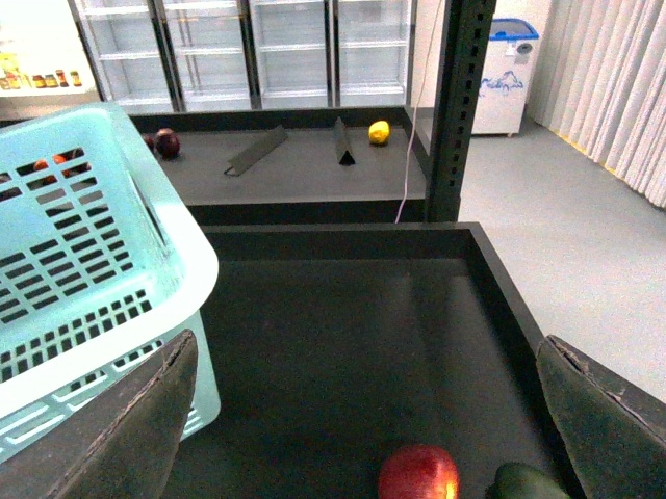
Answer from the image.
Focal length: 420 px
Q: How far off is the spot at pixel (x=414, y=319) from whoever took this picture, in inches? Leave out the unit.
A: 27.1
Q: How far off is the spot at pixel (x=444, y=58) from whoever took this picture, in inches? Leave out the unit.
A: 26.6
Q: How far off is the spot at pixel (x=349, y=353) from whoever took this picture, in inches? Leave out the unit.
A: 24.8
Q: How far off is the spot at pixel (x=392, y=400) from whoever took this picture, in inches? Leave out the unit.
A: 22.0
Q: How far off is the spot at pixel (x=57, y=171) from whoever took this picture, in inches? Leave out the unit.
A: 14.6
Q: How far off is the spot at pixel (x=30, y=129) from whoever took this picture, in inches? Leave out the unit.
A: 13.7
